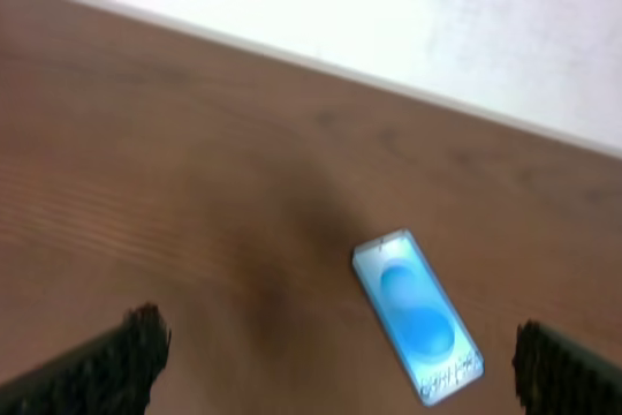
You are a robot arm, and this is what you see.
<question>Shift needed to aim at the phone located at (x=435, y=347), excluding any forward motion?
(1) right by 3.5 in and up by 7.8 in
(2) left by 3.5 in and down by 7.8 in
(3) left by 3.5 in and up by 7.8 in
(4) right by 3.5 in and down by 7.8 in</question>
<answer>(4)</answer>
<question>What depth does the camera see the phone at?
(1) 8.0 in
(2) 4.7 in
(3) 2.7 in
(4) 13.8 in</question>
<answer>(4)</answer>
